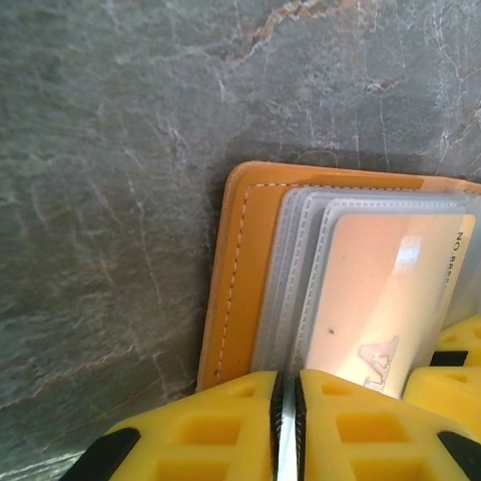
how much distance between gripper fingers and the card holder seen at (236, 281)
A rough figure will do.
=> Roughly 3 centimeters.
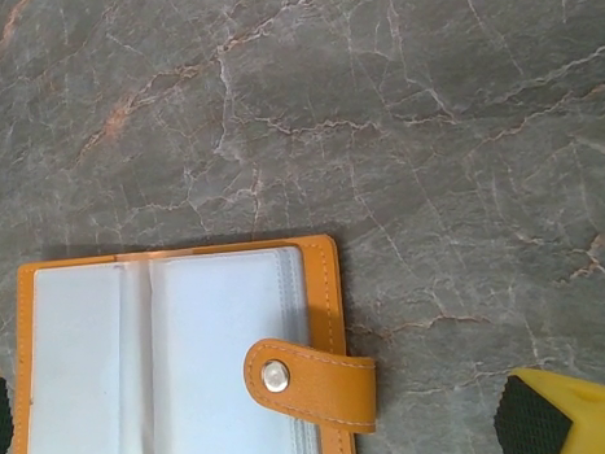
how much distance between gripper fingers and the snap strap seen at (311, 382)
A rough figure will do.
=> Roughly 6 centimeters.
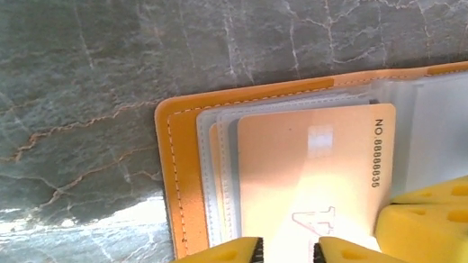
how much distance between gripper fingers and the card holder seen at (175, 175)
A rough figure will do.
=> Roughly 4 centimeters.
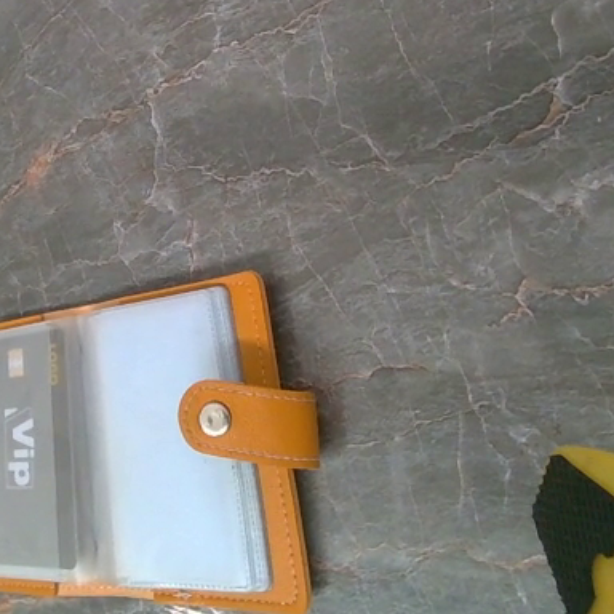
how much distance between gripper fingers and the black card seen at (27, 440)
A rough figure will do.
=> Roughly 17 centimeters.
